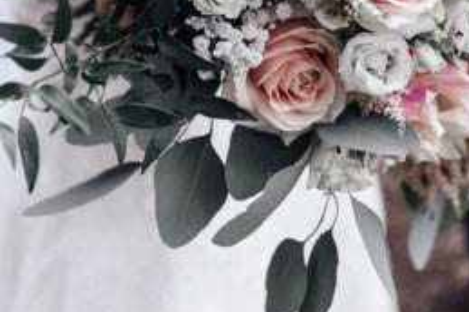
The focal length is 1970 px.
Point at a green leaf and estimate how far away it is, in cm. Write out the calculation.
Pixel: (84, 191)
Edge pixels: (26, 216), (140, 165)
Span in pixels = sqrt((140 - 26)**2 + (216 - 165)**2) = 125 px
Actual span ~ 7.4 cm
Depth = focal length * actual span / span in pixels = 1970 * 7.4 / 125 = 116.6 cm
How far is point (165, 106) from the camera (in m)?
1.101
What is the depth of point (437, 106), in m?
1.146
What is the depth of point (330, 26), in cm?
107.1
